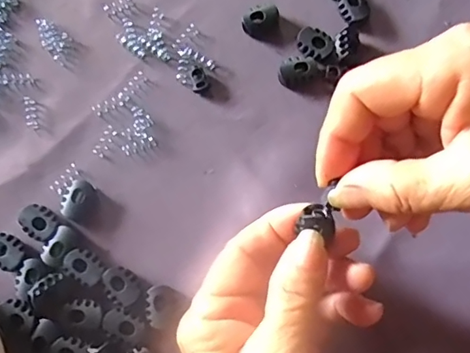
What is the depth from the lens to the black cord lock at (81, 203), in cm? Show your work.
Edge pixels: (89, 182), (67, 218)
Physical size across the line of sight ≈ 2.3 cm
Size in pixels = √((89 - 67)² + (218 - 182)²) = 42 px
Focal length ≈ 490 px
Distance = focal length · physical size / size in pixels = 490 · 2.3 / 42 = 26.8 cm
